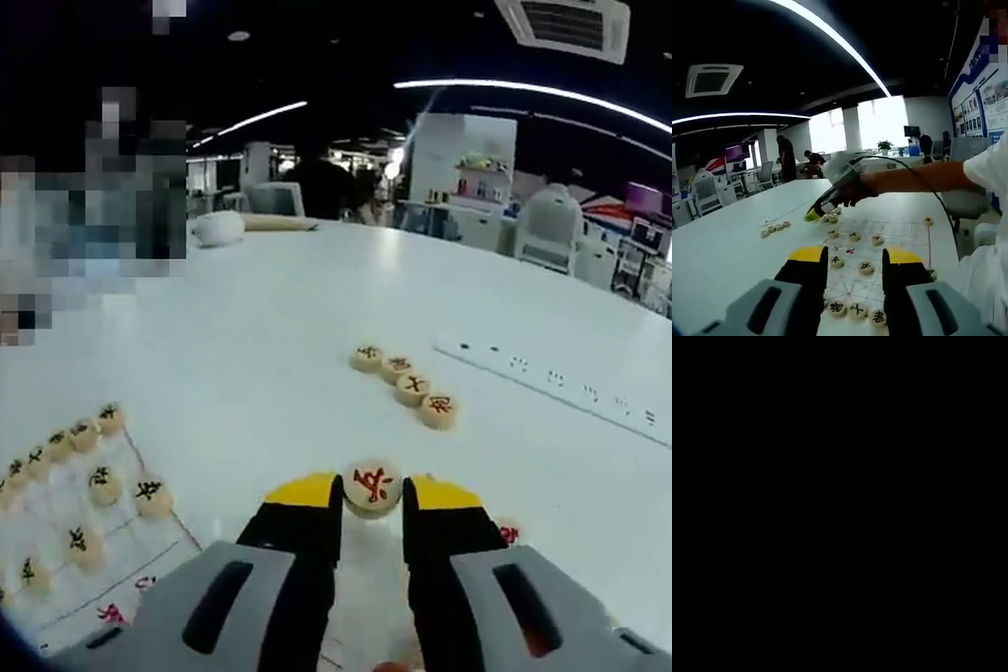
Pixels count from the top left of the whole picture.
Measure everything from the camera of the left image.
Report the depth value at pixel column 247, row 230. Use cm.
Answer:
91
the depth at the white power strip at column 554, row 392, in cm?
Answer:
22
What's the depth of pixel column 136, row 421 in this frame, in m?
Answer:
0.19
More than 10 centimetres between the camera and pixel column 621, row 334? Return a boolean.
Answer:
true
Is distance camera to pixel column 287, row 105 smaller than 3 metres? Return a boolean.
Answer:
false
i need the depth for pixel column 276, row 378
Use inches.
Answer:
10
